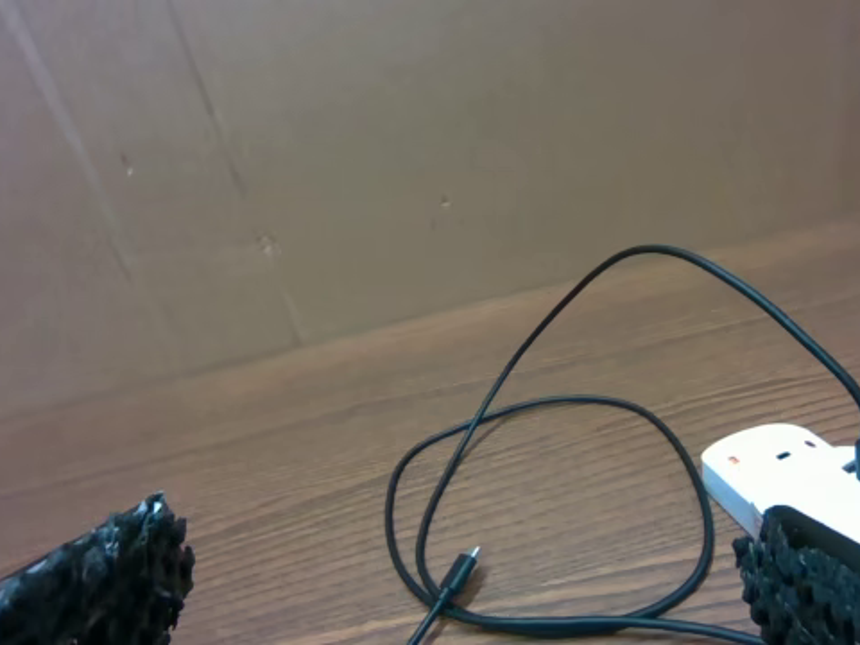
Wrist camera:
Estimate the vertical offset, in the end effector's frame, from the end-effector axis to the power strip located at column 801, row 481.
0.101 metres down
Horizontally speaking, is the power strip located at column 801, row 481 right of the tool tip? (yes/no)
Yes
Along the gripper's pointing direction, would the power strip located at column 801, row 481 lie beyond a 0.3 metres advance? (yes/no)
No
